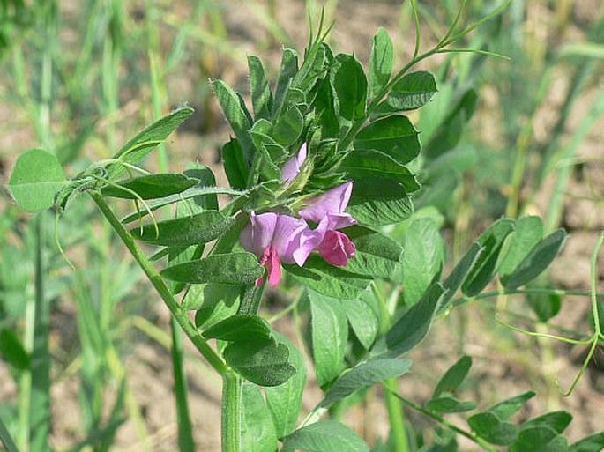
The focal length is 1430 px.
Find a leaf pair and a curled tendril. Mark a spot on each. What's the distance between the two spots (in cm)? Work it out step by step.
Leaf pair: at (51, 175), depth ≈ 34.8 cm
Curled tendril: at (137, 200), depth ≈ 36.5 cm
Offset across the image ≈ 2.0 cm
Depth offset = 36.5 - 34.8 = 1.7 cm
Total distance = √(offset across the image² + depth offset²) = √(2.0² + 1.7²) = 2.6 cm
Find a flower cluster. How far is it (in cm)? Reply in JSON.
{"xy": [297, 231], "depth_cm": 35.5}
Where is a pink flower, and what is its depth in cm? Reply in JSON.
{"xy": [331, 223], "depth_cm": 36.0}
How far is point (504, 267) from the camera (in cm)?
46.1
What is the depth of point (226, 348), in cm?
37.8
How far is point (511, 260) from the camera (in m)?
0.46
